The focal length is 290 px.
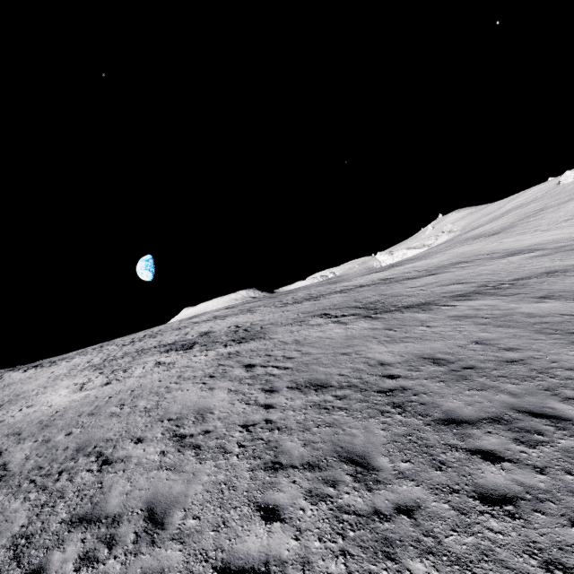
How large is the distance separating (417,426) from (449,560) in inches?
119

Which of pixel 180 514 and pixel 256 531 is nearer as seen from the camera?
pixel 256 531

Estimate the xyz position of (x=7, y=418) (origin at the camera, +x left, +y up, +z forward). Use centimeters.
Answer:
(1691, -795, 1738)

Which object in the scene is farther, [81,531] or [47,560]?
[81,531]

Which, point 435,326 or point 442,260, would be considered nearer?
point 435,326

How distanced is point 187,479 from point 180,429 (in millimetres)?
2762

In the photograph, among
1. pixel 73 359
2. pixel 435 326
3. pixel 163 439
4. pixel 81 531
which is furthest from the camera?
pixel 73 359

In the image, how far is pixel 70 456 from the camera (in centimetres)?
909

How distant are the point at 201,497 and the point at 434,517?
435 cm

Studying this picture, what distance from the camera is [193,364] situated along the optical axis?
17.2 meters

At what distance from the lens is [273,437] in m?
7.42

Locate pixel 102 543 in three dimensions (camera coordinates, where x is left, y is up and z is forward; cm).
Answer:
(338, -471, 526)

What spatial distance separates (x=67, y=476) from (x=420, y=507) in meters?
8.97

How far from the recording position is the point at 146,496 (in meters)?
6.29

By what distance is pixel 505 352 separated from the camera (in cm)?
952

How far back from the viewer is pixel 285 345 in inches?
642

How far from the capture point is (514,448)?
5.36 m

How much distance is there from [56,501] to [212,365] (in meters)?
9.10

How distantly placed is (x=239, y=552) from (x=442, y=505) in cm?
327

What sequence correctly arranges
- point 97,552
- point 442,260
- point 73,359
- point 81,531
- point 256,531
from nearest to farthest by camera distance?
point 256,531, point 97,552, point 81,531, point 442,260, point 73,359

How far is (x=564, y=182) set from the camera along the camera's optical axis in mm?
67938

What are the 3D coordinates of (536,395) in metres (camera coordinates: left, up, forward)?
(-5.94, -2.59, 6.82)

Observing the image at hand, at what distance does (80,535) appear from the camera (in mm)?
5586
